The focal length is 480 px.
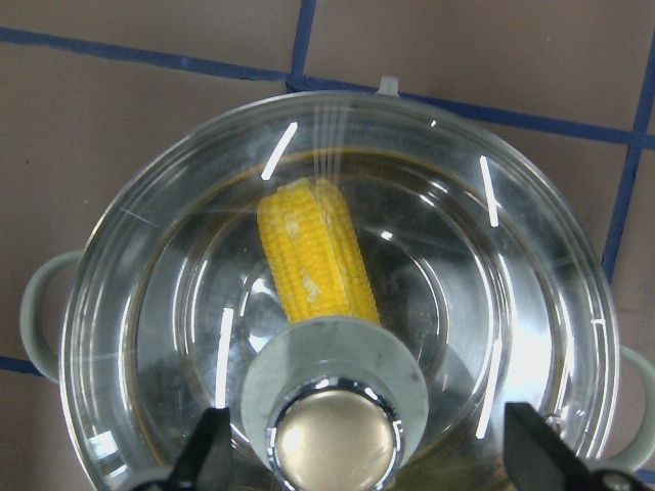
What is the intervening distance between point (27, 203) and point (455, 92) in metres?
0.318

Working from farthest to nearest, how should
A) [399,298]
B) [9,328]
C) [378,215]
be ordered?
[9,328] → [399,298] → [378,215]

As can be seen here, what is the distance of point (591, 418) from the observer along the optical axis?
0.703ft

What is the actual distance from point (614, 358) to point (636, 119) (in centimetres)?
20.2

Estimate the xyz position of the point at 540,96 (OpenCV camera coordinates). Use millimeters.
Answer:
(146, -103, 329)

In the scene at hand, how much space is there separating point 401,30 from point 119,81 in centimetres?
20.2

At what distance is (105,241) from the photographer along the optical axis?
208mm

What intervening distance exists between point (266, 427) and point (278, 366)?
2.2 cm

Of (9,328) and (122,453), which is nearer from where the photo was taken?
(122,453)

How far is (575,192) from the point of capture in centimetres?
33.4

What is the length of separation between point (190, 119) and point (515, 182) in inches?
9.07

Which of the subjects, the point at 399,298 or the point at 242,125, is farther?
the point at 399,298

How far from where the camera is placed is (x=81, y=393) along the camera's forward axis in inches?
8.48

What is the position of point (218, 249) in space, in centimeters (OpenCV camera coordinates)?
(-6.4, 0.2, 27.3)

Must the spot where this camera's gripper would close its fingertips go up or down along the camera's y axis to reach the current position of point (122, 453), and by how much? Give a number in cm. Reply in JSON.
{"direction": "down", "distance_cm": 4.1}

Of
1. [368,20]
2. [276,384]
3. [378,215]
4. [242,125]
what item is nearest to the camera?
[276,384]

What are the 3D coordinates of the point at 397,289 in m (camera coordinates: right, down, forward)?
(0.043, 0.028, 0.305)

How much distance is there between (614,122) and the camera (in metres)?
0.329

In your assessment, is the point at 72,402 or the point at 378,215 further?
the point at 378,215

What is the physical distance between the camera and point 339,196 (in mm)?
259

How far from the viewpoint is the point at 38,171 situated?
13.55 inches

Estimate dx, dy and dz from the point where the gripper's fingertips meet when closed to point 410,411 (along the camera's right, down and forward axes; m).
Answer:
(0.019, 0.005, 0.018)

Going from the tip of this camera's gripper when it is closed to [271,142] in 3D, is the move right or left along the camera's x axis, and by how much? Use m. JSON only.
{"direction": "left", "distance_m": 0.038}

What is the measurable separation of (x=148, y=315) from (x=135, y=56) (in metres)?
0.198

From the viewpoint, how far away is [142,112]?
1.110 ft

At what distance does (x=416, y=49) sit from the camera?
0.329 meters

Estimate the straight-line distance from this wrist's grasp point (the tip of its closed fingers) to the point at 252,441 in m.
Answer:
0.046
